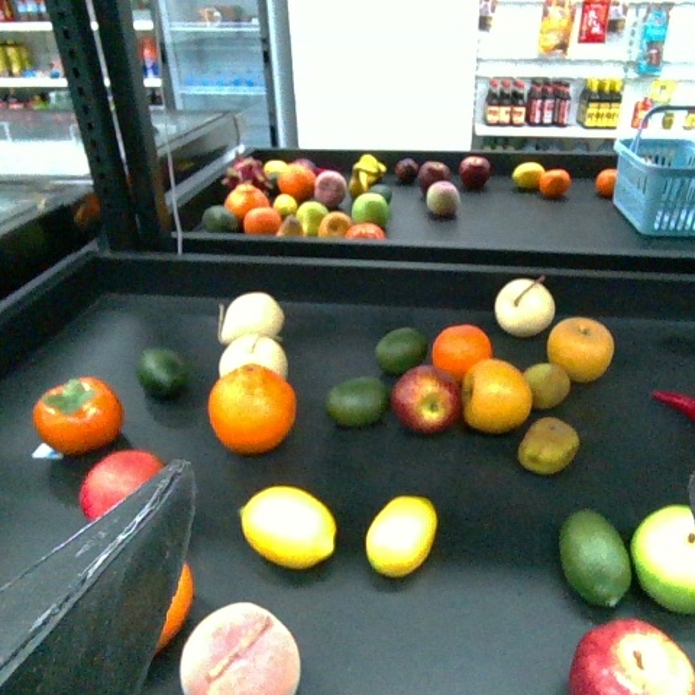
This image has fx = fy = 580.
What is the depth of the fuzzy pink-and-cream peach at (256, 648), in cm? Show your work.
Physical size: about 7.8 cm
Edges: (183, 648), (297, 648)
Apparent size = 297 - 183 = 114 px
Distance from the camera = focal length * physical size / apparent size = 580 * 7.8 / 114 = 39.7 cm
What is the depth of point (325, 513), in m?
0.532
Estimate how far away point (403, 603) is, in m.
0.501
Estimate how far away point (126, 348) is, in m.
0.863
